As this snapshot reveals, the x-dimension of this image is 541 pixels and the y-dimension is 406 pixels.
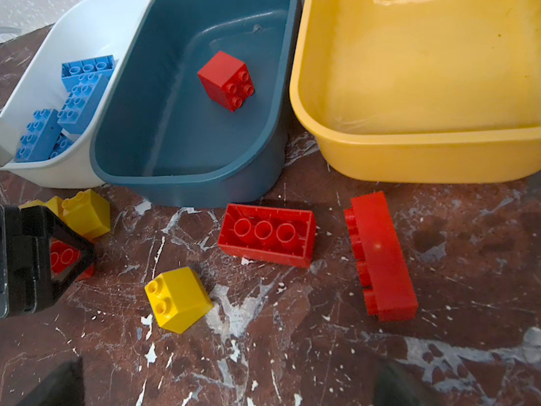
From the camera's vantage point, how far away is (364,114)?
0.272m

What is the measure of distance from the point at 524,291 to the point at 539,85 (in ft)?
0.429

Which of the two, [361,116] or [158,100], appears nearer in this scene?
[361,116]

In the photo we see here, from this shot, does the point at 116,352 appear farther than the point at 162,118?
No

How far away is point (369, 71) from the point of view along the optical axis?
0.288 meters

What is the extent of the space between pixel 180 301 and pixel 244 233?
64 mm

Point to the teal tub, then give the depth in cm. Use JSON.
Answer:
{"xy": [214, 187], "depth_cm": 22.8}

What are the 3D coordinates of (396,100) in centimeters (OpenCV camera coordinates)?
(9.5, -7.5, 27.0)

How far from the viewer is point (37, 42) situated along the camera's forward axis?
0.537 m

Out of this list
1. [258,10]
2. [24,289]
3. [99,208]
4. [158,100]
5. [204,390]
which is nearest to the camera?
[24,289]

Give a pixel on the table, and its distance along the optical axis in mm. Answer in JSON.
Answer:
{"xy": [478, 301], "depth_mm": 204}

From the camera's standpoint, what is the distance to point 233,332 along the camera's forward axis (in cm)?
23.1

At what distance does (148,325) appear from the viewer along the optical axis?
0.249m

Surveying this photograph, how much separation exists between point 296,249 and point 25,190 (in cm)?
34.4

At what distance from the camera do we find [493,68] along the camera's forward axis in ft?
0.851

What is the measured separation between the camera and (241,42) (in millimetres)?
356

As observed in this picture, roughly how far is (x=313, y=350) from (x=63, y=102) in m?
0.405

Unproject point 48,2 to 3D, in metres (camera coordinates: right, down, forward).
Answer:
(-0.415, -0.349, 0.552)

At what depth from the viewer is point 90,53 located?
425 millimetres
